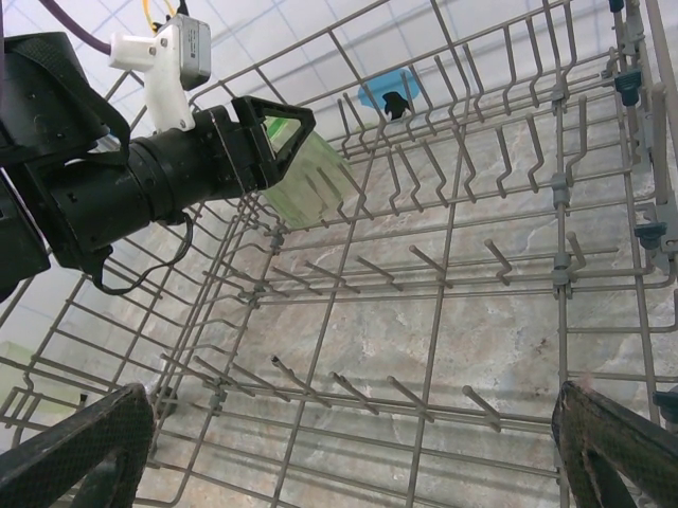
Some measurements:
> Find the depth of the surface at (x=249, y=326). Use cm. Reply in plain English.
From the lens, the surface at (x=249, y=326) is about 49 centimetres away.
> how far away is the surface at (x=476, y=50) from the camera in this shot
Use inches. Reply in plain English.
The surface at (x=476, y=50) is at a depth of 19 inches.
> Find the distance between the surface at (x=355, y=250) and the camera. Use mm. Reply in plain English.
The camera sees the surface at (x=355, y=250) at a depth of 463 millimetres.
